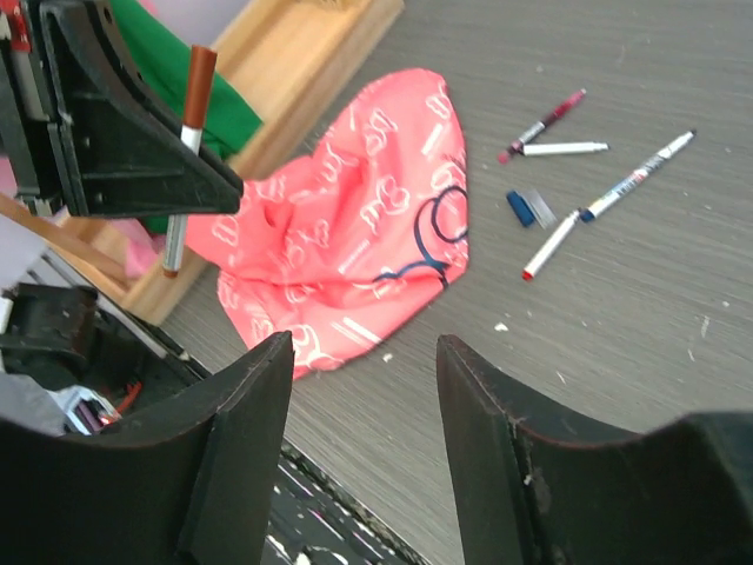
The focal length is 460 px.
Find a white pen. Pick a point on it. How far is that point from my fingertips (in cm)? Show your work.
Where the fingertips would meet: at (363, 343), depth ~ 14.9 cm
White pen: at (555, 240), depth ~ 42.0 cm
Forward = object depth - fingertip depth = 42.0 - 14.9 = 27.1 cm
Right of the fingertips ~ 17.2 cm
Down from the fingertips ~ -6.1 cm
Straight-line distance = sqrt(forward**2 + right**2 + down**2) = sqrt(27.1**2 + 17.2**2 + (-6.1)**2) = 32.7 cm
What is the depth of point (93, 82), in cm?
21.0
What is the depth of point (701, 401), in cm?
33.3
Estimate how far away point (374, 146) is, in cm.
47.8
